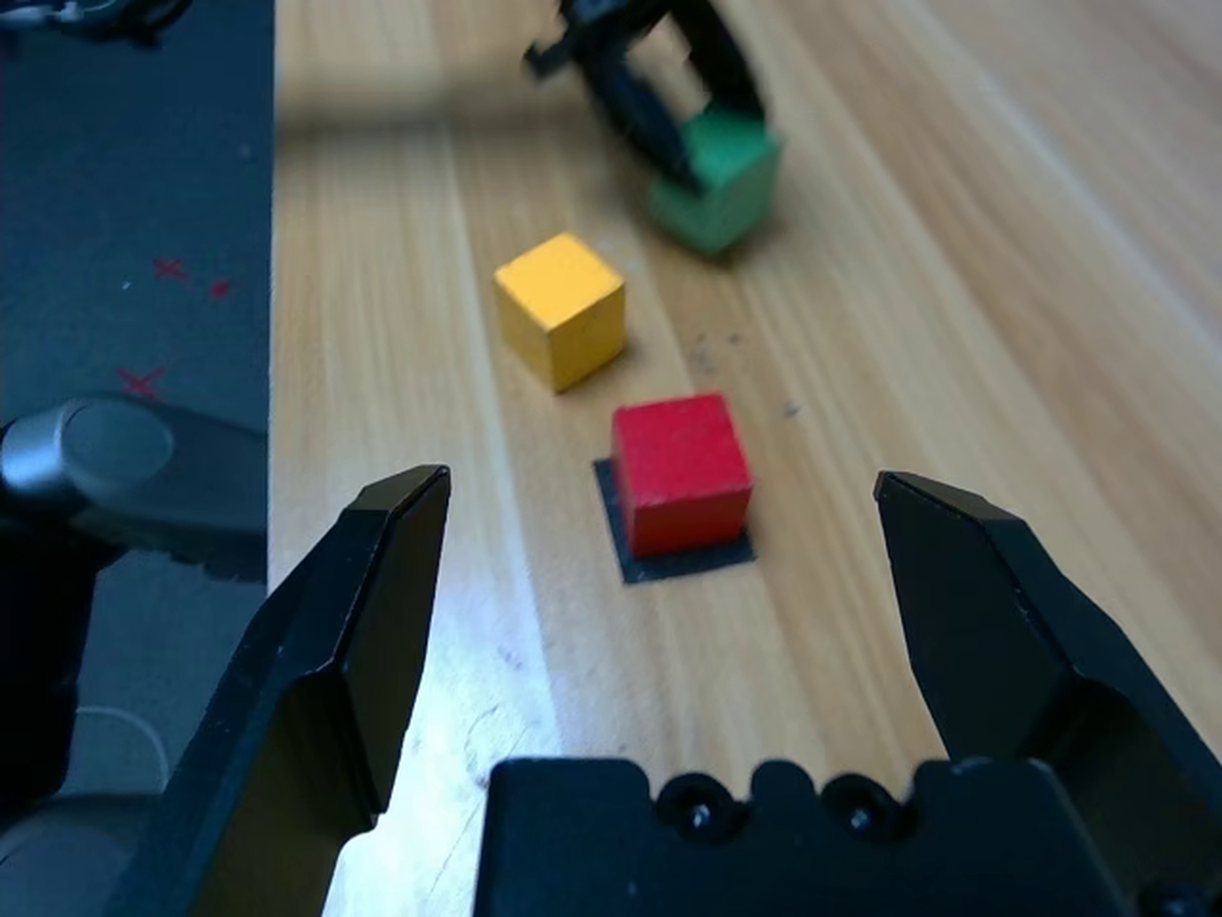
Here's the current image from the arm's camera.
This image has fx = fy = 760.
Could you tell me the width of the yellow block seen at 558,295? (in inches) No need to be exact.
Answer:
2 in
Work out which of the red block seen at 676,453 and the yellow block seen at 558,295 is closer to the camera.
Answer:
The red block
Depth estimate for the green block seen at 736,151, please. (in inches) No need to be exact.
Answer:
13 in
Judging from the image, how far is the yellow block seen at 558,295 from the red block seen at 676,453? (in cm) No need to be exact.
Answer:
8 cm
